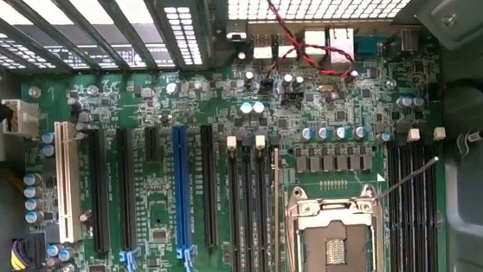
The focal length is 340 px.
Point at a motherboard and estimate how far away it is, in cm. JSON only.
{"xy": [195, 198], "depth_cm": 26.2}
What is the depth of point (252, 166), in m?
0.263
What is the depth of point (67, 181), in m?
0.242
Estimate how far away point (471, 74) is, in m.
0.238
